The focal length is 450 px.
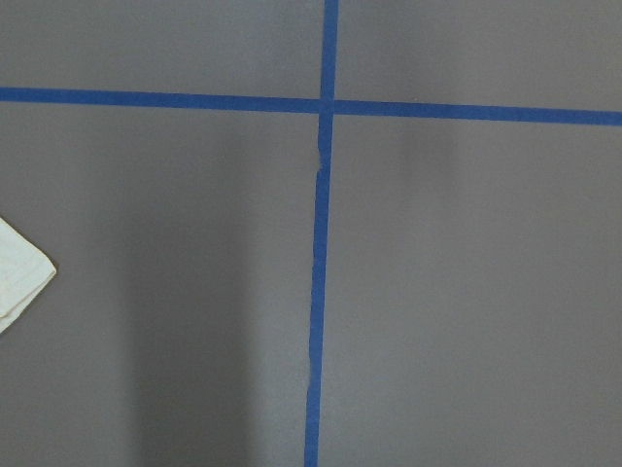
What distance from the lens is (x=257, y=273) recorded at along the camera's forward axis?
32.3 cm

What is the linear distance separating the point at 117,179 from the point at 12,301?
0.380ft

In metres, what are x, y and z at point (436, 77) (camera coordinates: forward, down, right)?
(0.316, -0.109, 0.087)

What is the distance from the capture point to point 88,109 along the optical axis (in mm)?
315

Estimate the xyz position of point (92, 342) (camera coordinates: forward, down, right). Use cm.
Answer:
(32.6, 8.0, -15.9)

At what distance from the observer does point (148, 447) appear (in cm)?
33.0

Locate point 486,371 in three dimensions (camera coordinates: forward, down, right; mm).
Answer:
(329, 102, 128)

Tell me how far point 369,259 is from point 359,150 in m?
0.08

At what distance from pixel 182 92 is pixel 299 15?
98 mm

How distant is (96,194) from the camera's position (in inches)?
12.57

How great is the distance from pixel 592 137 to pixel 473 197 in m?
0.09

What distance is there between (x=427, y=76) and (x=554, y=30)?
95 mm

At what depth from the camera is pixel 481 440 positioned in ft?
1.09

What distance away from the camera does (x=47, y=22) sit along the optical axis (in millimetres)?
312

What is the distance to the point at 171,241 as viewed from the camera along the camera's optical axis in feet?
1.05

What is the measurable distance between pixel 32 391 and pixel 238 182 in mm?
215

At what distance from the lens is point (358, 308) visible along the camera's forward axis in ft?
1.07

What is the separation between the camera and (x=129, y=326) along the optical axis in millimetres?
325
